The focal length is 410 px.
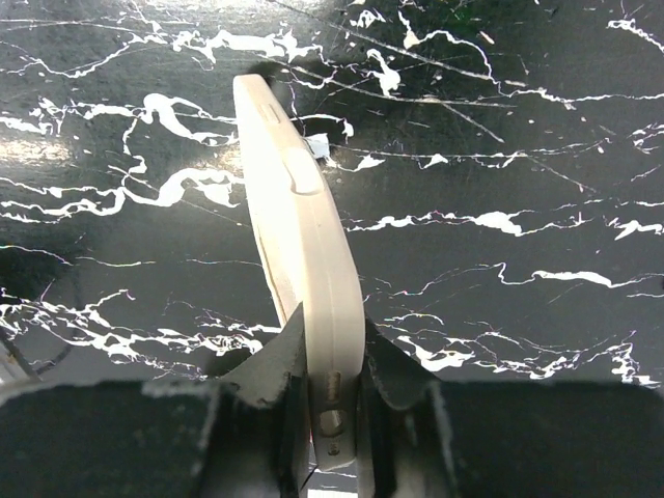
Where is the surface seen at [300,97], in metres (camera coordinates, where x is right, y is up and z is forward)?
(-0.017, 0.073, 0.190)

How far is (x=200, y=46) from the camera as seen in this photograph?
0.587 feet

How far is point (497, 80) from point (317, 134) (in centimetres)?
8.5

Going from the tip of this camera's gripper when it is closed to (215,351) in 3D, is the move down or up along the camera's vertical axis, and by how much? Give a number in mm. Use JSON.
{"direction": "down", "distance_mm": 57}

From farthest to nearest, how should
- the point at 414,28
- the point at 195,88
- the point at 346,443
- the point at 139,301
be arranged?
the point at 139,301
the point at 195,88
the point at 414,28
the point at 346,443

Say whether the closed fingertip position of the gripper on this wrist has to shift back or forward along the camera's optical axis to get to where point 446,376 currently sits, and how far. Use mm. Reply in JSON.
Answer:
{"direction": "back", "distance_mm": 71}

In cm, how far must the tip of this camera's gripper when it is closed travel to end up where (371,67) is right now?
10.7

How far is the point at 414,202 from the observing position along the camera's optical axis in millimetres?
221

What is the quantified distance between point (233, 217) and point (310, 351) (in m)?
0.156

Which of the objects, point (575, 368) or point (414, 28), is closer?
point (414, 28)

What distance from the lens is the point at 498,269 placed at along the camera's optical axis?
24.5 cm

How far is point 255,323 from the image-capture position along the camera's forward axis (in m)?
0.294

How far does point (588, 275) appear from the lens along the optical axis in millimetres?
242

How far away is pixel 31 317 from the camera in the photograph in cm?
31.2

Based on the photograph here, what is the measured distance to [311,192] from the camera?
0.353 ft

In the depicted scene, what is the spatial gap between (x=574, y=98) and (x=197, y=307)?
0.256m

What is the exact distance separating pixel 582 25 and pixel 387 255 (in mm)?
142

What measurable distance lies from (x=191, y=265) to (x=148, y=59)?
0.125m

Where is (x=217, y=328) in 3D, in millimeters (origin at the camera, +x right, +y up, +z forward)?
(-88, -56, 301)

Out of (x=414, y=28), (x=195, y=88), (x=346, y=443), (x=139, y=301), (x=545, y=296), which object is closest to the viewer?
(x=346, y=443)

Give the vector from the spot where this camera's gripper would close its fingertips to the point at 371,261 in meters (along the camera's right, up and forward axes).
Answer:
(0.024, 0.014, 0.100)

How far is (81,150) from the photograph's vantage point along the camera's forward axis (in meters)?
0.217

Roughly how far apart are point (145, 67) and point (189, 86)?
2.1 centimetres

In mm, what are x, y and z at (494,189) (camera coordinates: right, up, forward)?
(83, 33, 212)

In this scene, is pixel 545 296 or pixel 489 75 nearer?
pixel 489 75

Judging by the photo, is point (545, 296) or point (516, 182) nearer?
point (516, 182)

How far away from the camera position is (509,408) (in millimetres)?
32
